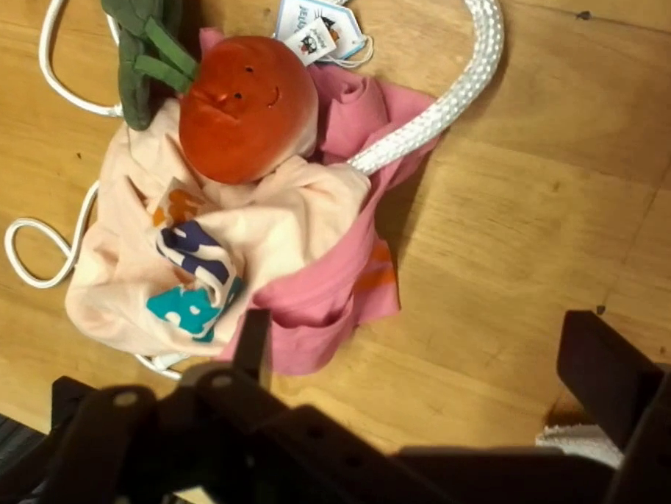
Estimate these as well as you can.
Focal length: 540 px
From where the picture was taken, pixel <535, 241> is about 13.1 inches away.
The actual distance between pixel <66, 202> and pixel <535, 241> is close to 13.9 inches.
In this image, the depth of pixel <15, 228> is roughly 17.7 inches.
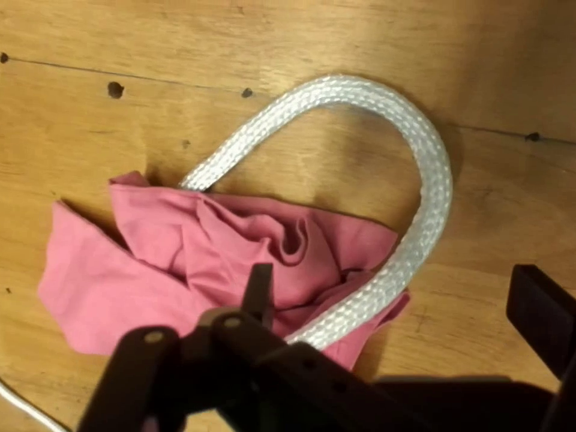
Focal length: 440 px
From where the picture was taken, pixel <7, 410> is about 14.9 inches away.
The actual distance between pixel <7, 410> and pixel <158, 197> is close to 11.0 inches.
In this image, the depth of pixel <55, 301> is roughly 11.6 inches.
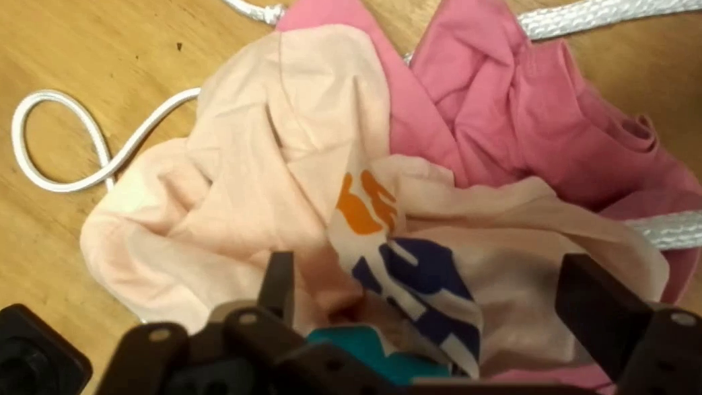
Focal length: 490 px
From where the picture was taken, pixel <249, 128> is about 9.0 inches away.
The actual distance between pixel <47, 151> and pixel <249, 128> is close to 6.6 inches.
In this image, the depth of pixel <92, 161> is roughly 11.9 inches.
